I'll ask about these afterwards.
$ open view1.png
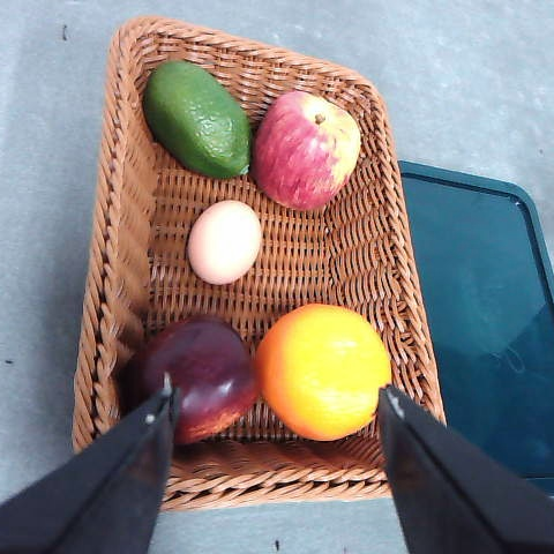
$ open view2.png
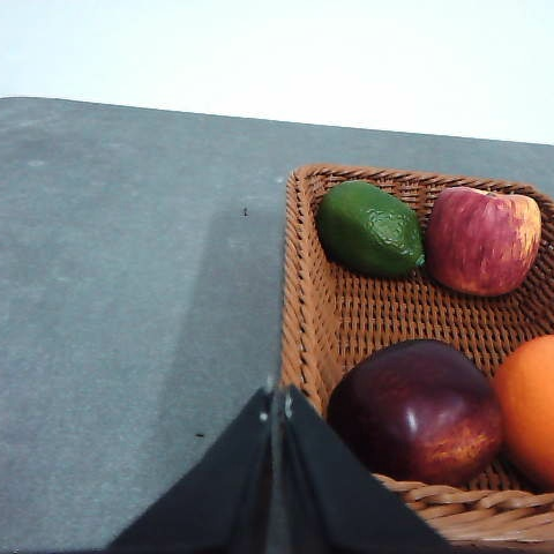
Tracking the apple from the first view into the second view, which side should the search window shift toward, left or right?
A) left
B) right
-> B
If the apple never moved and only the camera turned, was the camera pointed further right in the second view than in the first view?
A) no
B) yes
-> A
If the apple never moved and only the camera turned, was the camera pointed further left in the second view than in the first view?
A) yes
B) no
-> A
